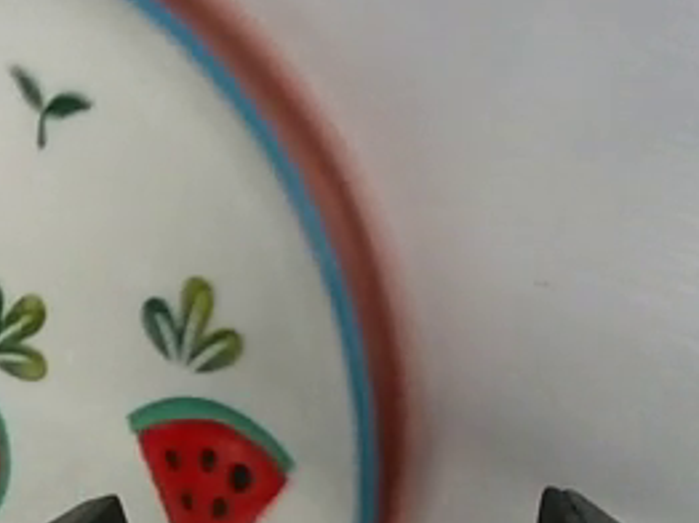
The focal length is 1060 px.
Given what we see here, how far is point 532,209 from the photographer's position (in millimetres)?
187

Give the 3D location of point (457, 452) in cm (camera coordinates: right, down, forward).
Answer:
(2.0, 3.5, 19.3)

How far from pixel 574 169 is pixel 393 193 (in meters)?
0.033

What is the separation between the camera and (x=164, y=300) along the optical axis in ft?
0.672

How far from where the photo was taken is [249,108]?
0.642 feet

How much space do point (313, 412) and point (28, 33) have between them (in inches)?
3.70

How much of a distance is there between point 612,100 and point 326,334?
64 millimetres

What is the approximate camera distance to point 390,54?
19.4cm

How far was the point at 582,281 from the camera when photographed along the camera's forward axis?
18.5cm

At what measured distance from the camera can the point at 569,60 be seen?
184 mm

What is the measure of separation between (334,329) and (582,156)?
0.174ft

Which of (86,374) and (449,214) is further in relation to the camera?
(86,374)

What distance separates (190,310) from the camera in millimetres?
203

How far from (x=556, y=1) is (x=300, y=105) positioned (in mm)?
49

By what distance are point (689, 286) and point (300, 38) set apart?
0.083m

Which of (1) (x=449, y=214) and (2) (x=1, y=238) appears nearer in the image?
(1) (x=449, y=214)

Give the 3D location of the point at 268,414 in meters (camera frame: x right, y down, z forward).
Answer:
(-0.015, 0.029, 0.200)

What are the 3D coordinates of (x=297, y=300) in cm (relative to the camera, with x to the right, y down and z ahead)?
(-0.9, 0.7, 19.4)

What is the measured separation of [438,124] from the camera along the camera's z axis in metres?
0.191

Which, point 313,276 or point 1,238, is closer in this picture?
point 313,276

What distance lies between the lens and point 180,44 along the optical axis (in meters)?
0.197
